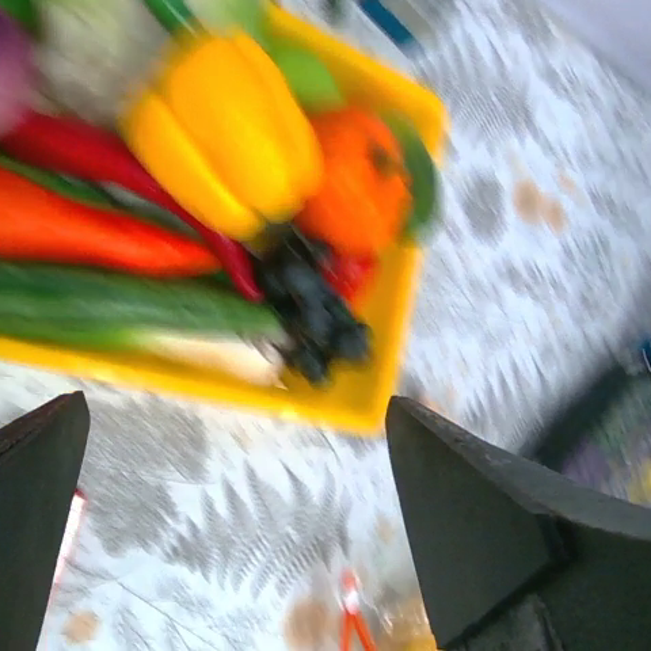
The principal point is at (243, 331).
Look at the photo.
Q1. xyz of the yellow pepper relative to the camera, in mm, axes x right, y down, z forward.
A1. -13, -88, 249

